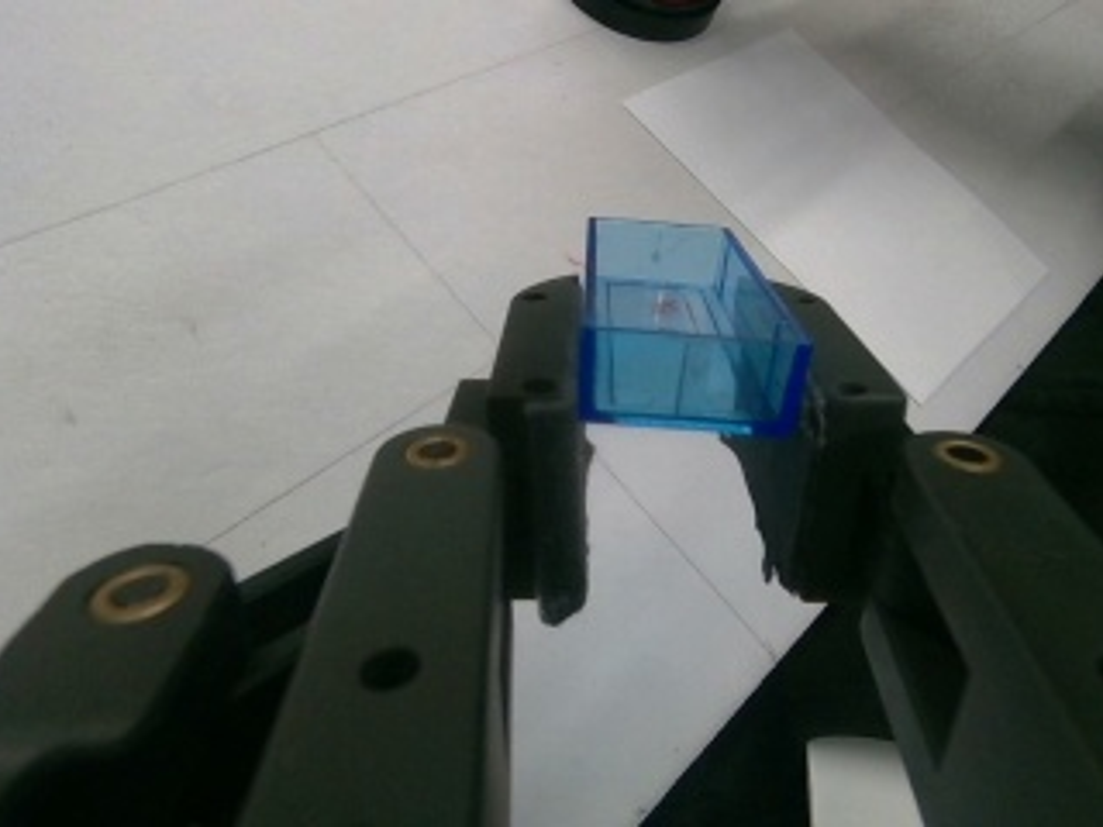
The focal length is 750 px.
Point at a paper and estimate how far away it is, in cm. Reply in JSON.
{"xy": [891, 242], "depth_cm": 27.7}
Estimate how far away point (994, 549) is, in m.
0.065
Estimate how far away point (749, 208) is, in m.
0.263
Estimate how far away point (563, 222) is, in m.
0.236
